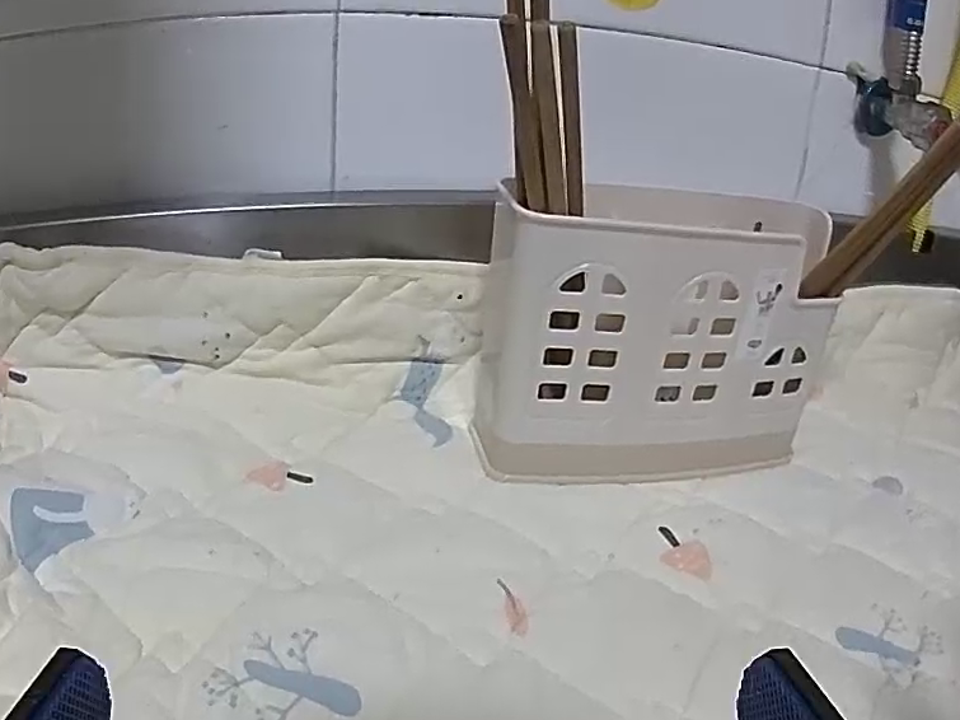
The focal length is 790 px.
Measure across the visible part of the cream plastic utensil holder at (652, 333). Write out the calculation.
Actual size ≈ 15.5 cm
Opposite edges: (647, 479), (669, 191)
Size in pixels = sqrt((669 - 647)^2 + (479 - 191)^2) = 289 px
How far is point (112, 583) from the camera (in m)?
0.317
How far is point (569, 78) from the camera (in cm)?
27.7
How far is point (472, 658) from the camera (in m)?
0.302
